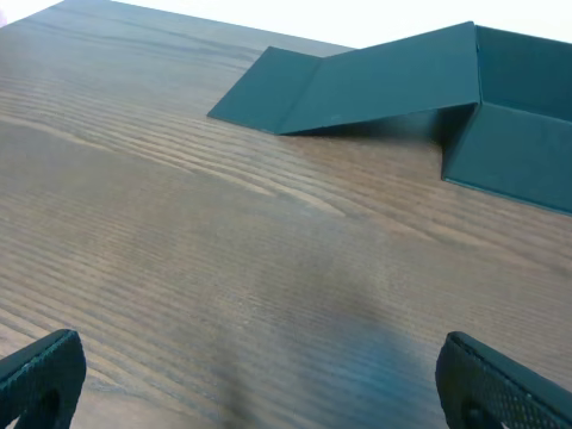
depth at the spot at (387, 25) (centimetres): 56.0
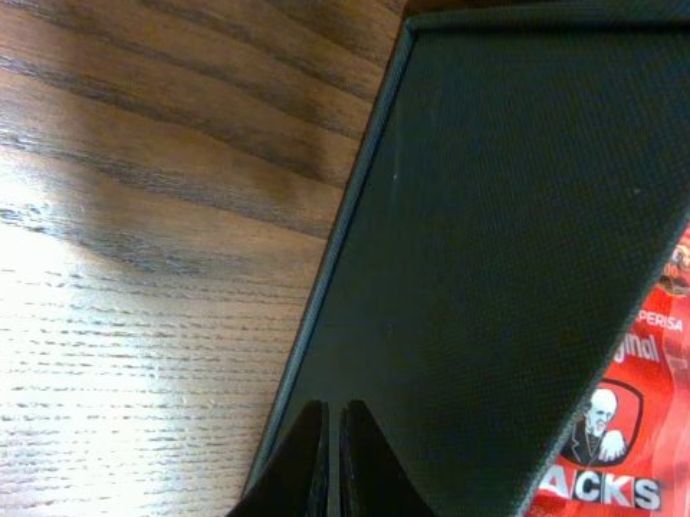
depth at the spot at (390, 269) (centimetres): 10.5
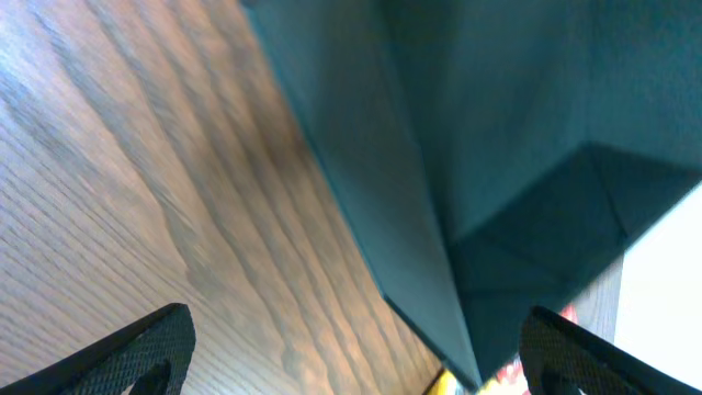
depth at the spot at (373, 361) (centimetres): 25.3
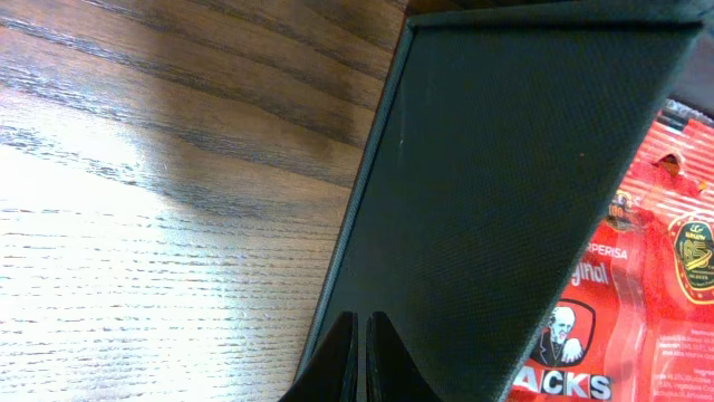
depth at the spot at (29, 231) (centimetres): 9.8
